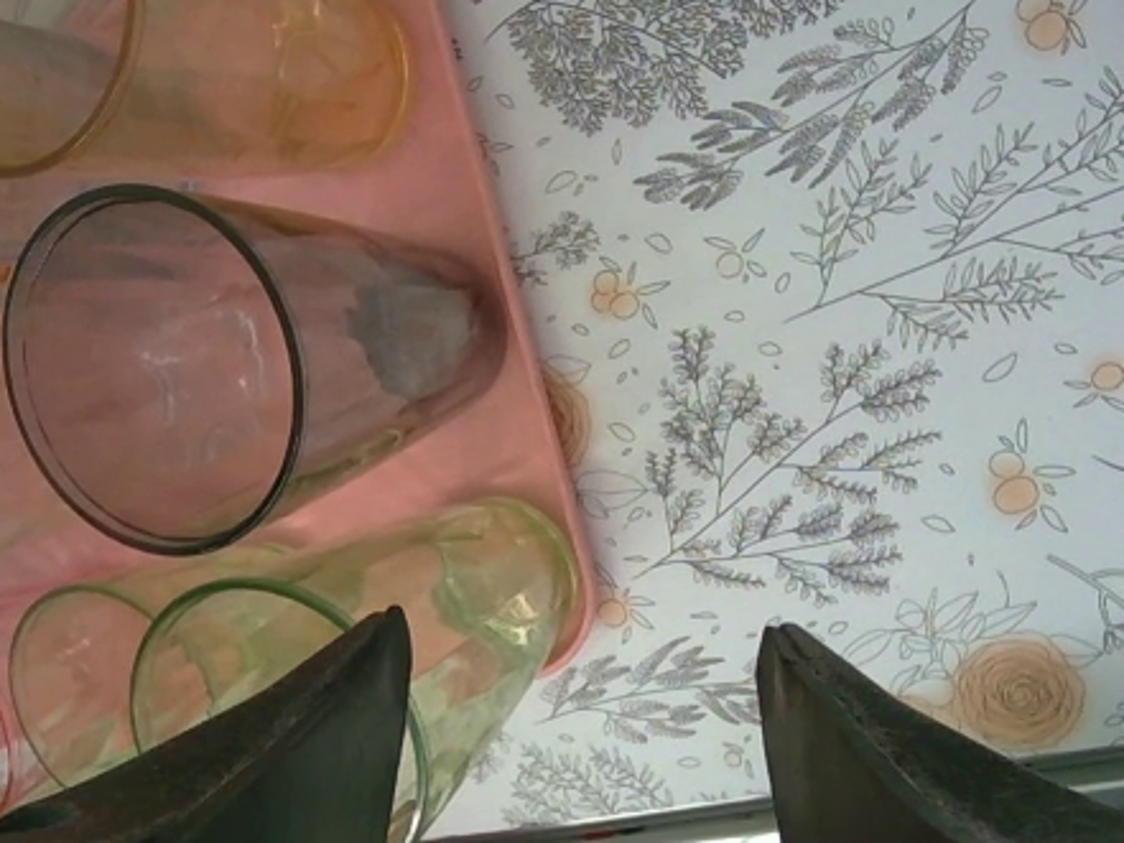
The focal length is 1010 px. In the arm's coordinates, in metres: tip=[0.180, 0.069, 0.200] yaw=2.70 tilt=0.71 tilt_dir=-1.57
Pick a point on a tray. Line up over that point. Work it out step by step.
Tray: pixel (426, 192)
Where the gripper would land: (795, 443)
Offset right in the picture ≈ -0.125 m
Offset up in the picture ≈ 0.080 m
Picture right, in the arm's axes = (cos(yaw), sin(yaw)) = (cos(2.70), sin(2.70)) = (-0.904, 0.427)
Picture up, in the arm's axes = (-sin(yaw), cos(yaw)) = (-0.427, -0.904)
Move = offset right · picture right + offset up · picture up = -0.125 · (-0.904, 0.427) + 0.080 · (-0.427, -0.904) = (0.079, -0.126) m
Target = tip + move = (0.180, 0.069) + (0.079, -0.126) = (0.259, -0.057) m
Distance to move = √(0.079² + (-0.126)²) = 0.149 m
Already lined up (within 0.02 m)? 0.149 ≥ 0.02, so no
